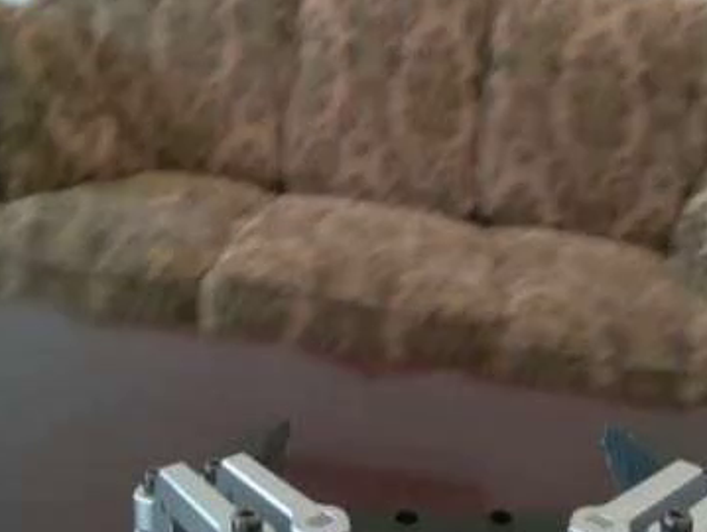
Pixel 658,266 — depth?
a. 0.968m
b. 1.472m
b.
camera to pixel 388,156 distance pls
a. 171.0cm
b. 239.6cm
a.
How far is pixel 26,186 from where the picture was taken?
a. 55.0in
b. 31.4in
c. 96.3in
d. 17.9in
a.
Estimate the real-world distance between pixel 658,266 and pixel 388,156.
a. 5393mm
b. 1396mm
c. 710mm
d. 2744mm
c.
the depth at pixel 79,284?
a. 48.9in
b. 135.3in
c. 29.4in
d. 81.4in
a.
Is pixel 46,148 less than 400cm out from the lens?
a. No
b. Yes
b.
